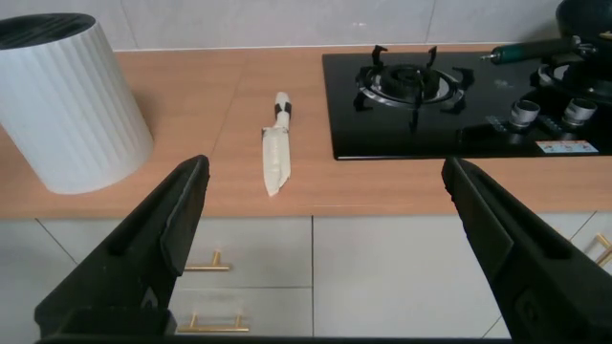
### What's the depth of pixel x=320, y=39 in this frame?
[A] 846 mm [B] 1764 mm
A

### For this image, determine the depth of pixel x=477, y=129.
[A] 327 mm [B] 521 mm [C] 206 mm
B

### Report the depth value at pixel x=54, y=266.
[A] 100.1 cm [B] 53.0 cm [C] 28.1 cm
B

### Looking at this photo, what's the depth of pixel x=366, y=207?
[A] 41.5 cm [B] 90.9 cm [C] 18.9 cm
A

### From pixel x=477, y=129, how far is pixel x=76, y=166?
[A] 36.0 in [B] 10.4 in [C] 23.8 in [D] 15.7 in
C

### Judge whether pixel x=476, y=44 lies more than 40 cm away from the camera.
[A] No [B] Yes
B

